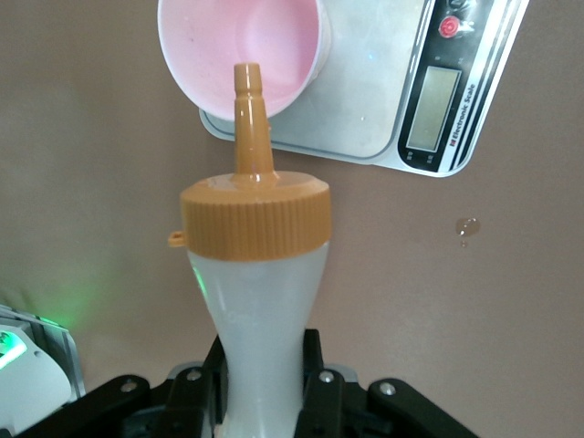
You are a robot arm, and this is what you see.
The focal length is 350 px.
Query: Work out whether pixel (518, 134) or pixel (462, 43) is the more distant one.
Result: Pixel (518, 134)
Query: If you measured straight from pixel (193, 243) to pixel (518, 134) with a ruler, what would you get?
Result: Around 253mm
Query: Pick the nearer of pixel (490, 27) and pixel (290, 229).
Result: Pixel (290, 229)
Query: What's the depth to pixel (359, 125)?
Result: Around 241mm
Query: For this image, determine the depth of pixel (526, 30).
Result: Around 225mm
Query: At what distance from the camera does pixel (193, 243) appear?
Result: Around 99mm
Query: How distant is pixel (526, 30) from pixel (462, 43)?
Result: Around 47mm
